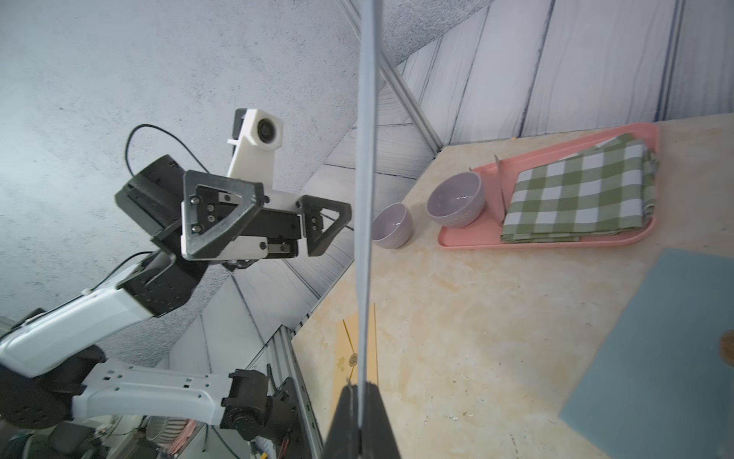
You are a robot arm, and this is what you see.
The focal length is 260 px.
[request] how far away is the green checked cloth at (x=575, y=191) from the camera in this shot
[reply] 38.6 cm
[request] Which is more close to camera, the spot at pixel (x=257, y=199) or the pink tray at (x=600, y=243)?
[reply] The spot at pixel (x=257, y=199)
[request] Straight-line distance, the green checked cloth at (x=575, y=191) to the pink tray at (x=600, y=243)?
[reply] 9.4 cm
